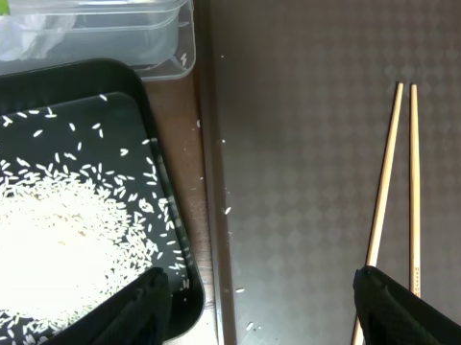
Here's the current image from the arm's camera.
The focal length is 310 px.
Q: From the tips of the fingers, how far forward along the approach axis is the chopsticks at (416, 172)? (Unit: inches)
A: 7.4
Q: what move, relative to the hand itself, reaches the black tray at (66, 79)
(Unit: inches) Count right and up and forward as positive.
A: [-5.0, 1.5, 5.5]
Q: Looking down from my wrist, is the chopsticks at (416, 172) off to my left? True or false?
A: False.
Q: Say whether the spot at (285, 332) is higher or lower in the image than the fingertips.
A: Lower.
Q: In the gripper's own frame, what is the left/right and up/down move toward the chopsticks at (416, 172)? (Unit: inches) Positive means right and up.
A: [5.7, -2.1]
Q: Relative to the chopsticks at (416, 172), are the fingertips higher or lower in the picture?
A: Lower.
